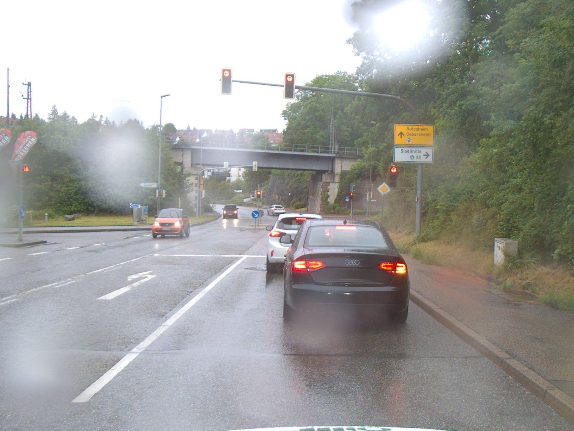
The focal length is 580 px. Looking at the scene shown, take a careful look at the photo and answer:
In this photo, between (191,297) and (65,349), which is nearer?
(65,349)

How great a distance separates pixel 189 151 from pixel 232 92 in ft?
187

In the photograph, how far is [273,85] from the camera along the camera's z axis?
22.9 meters

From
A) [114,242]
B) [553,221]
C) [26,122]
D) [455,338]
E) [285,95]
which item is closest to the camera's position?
[455,338]

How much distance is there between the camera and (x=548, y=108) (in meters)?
13.2

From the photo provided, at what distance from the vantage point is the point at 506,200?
14.8 metres

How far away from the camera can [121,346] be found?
21.6ft

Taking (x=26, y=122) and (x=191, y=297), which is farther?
(x=26, y=122)

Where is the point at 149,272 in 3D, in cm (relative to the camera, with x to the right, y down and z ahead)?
(-335, 132, 1430)

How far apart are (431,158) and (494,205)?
6.48 m

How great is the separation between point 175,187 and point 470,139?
159 ft

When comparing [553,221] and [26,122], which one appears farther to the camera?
[26,122]

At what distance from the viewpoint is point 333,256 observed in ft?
24.5

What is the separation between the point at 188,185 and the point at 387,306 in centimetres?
6429

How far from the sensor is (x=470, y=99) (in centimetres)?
2229

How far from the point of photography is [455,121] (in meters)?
22.5

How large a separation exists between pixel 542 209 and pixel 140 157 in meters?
59.2

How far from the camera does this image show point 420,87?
114 feet

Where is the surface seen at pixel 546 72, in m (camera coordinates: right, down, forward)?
(5.74, -3.03, 12.55)

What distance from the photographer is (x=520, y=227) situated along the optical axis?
45.9ft

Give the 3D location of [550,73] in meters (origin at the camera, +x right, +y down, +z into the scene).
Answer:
(5.84, -2.99, 12.54)

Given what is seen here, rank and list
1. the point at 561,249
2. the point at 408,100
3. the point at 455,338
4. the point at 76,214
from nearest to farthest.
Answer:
the point at 455,338, the point at 561,249, the point at 408,100, the point at 76,214

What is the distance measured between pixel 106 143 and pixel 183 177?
34.7ft
